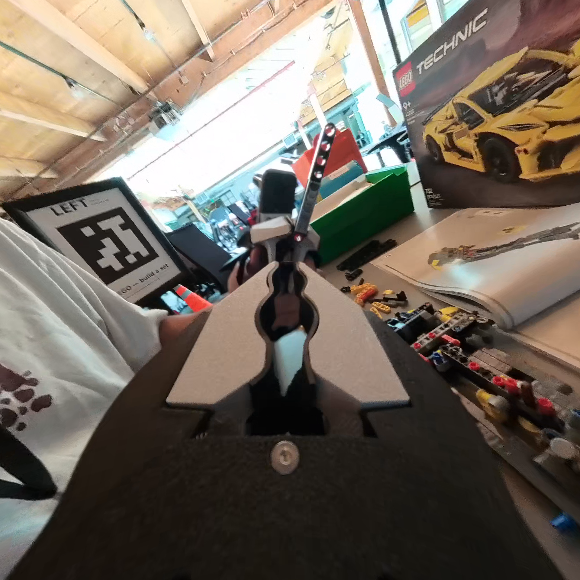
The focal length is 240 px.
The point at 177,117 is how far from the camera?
407.4 centimetres or so.
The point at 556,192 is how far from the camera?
30.4 centimetres or so.
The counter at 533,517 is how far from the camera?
12.3 centimetres or so.
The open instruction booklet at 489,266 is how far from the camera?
25.5 centimetres or so.
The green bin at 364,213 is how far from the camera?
53.6 centimetres or so.
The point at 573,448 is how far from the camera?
10.8 centimetres or so.
